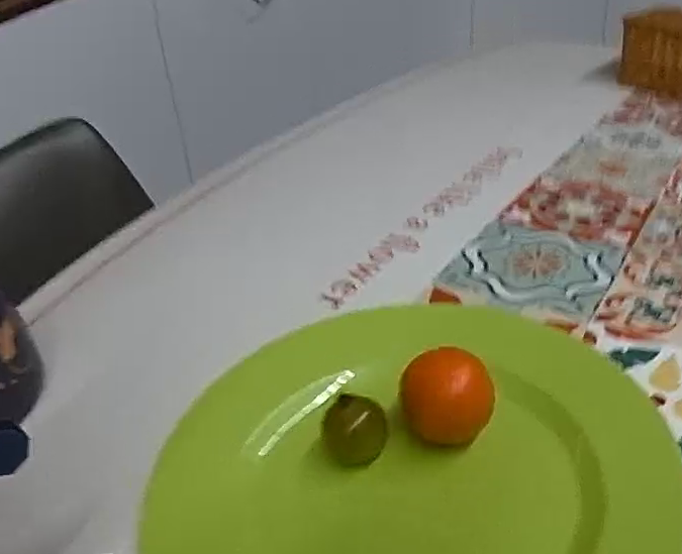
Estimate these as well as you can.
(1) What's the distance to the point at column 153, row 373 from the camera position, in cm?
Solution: Roughly 35.1 cm.
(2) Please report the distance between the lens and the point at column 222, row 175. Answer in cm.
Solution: Maybe 60.2 cm.
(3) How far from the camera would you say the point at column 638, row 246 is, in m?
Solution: Looks like 0.389 m.
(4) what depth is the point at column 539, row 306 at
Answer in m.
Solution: Somewhere near 0.344 m.
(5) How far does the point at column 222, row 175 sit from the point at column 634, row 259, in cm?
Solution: Around 38.9 cm, point to point.
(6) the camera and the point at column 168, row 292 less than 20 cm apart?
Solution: No.
